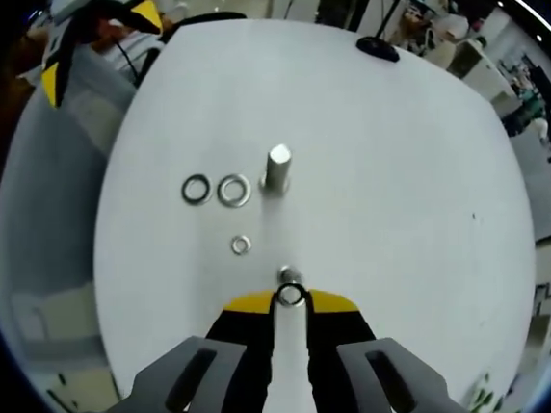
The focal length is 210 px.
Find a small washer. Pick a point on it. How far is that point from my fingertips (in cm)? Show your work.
Where the fingertips would meet: pixel (291, 296), depth ≈ 12.5 cm
Small washer: pixel (233, 202), depth ≈ 20.6 cm
Ahead = object depth − fingertip depth = 20.6 − 12.5 = 8.1 cm
Right of the fingertips ≈ -5.7 cm
Down from the fingertips ≈ -6.2 cm
Total distance = √(ahead² + right² + down²) = √(8.1² + (-5.7)² + (-6.2)²) = 11.7 cm
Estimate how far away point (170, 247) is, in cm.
18.5
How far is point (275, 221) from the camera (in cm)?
20.6
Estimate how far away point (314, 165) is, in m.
0.229
